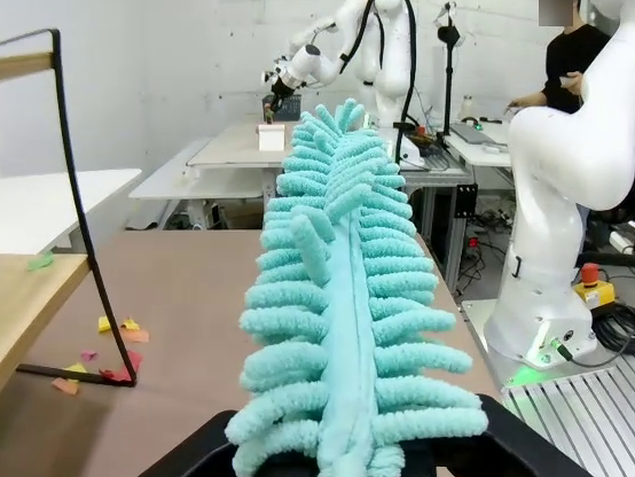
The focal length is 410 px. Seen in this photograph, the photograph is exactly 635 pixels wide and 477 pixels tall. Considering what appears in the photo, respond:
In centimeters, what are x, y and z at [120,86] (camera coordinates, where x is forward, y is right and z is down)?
(247.3, -133.8, -103.8)

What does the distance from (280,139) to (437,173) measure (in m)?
0.64

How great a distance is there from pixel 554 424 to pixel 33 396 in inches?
26.47

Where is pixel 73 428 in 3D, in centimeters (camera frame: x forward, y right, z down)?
(33.8, -24.9, 19.0)

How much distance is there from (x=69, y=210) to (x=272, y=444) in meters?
1.02

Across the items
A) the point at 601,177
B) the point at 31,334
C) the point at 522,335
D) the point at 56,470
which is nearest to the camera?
the point at 31,334

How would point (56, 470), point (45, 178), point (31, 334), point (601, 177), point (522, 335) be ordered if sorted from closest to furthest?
point (31, 334), point (56, 470), point (601, 177), point (522, 335), point (45, 178)

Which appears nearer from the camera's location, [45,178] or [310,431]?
[310,431]

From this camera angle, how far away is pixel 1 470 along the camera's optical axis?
0.27 m

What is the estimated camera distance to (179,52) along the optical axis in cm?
275.6

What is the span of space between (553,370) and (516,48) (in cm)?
303.2

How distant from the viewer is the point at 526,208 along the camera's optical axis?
548 millimetres

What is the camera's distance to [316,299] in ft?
0.37

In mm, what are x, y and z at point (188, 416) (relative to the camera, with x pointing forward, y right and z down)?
(368, -128, 175)

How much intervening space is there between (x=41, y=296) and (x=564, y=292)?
663 mm

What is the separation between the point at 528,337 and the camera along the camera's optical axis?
57.5 centimetres

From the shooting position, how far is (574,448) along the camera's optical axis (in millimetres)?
435

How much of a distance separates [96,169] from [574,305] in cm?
249.4

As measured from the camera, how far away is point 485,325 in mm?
663

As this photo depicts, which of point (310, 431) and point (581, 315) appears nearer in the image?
point (310, 431)

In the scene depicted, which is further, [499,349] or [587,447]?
[499,349]

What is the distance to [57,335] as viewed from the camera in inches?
18.38

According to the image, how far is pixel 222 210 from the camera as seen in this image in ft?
7.07
